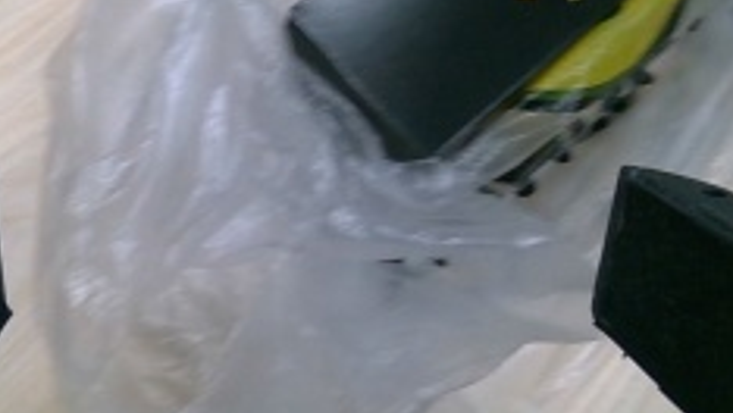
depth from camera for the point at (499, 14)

187 millimetres

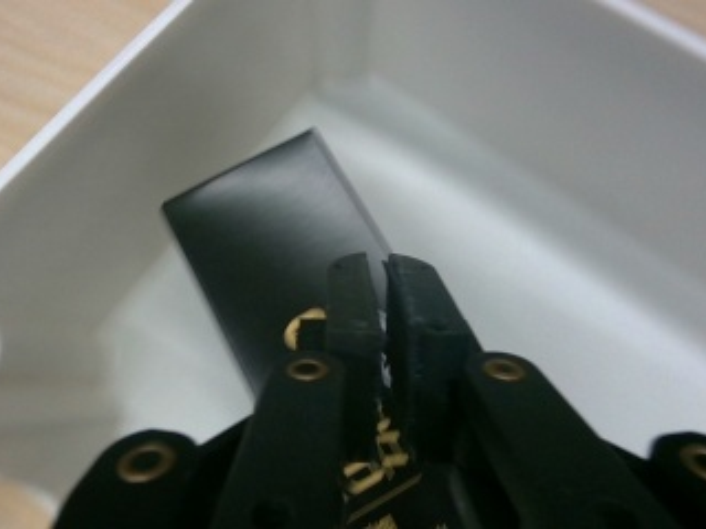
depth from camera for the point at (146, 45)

122 millimetres

